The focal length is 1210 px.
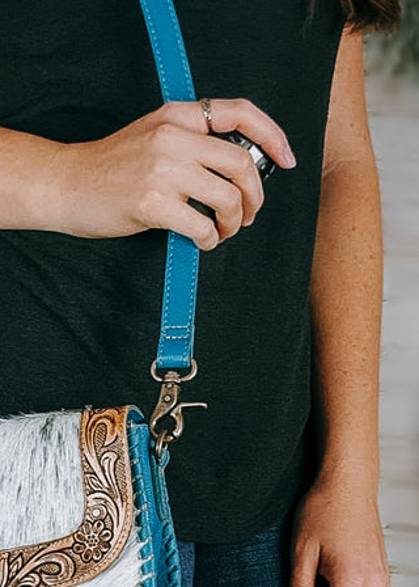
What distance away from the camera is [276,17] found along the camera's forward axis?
2.27 feet

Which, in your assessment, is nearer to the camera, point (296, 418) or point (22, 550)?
point (22, 550)

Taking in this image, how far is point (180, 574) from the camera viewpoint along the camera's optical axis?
1.85ft

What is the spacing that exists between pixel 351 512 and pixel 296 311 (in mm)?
134

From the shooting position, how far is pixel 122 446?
0.56 meters

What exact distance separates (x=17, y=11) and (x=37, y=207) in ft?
0.44

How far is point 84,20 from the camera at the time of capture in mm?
635

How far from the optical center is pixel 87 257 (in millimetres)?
639

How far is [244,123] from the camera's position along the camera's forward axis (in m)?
0.56

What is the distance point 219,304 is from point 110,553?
6.6 inches

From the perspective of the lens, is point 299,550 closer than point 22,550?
No

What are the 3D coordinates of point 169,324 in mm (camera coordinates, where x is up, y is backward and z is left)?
(-15, -580, 19)

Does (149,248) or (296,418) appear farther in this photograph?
(296,418)

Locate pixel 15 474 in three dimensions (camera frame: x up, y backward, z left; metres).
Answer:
(-0.09, -0.58, 0.09)

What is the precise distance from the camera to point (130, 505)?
0.56 metres

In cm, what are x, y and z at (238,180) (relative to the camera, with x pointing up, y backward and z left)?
(5, -56, -1)

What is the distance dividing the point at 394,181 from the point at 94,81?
1384 millimetres

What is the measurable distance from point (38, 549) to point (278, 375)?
8.0 inches

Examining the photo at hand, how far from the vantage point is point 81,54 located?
0.64 metres

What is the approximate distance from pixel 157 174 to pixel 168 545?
0.56 feet

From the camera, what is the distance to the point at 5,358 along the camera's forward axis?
63 cm
